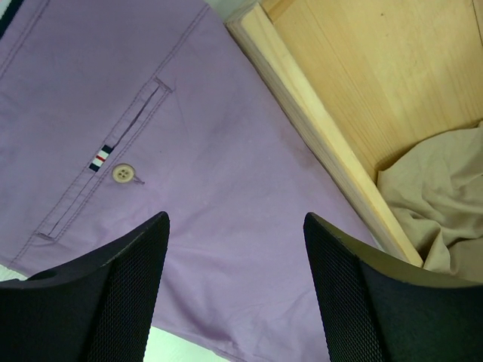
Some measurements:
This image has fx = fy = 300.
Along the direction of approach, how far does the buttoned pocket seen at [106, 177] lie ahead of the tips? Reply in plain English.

Roughly 0.06 m.

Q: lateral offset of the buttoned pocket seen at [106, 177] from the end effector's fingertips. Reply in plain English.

0.09 m left, roughly.

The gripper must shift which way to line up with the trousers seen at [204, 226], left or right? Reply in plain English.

Left for the trousers seen at [204, 226].

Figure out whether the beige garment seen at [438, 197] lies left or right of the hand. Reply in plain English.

Right!

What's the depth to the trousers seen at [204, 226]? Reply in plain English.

Somewhere near 0.26 m.

